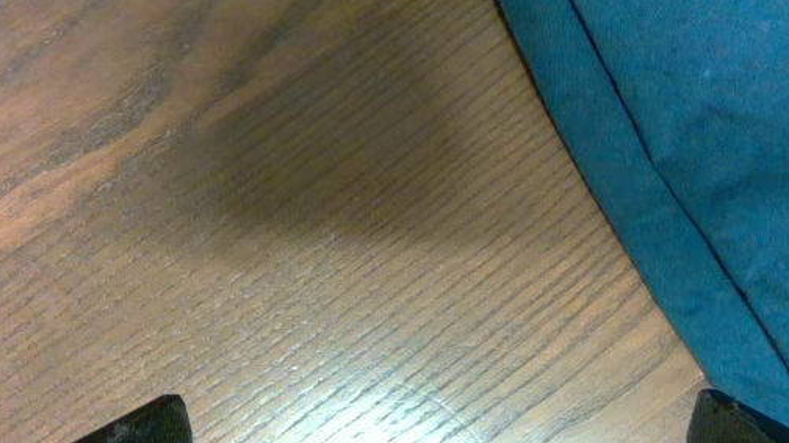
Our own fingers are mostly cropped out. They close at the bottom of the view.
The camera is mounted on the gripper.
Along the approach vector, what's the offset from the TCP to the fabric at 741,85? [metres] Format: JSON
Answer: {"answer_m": 0.118}
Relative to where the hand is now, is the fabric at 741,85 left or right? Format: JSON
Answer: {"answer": "right"}
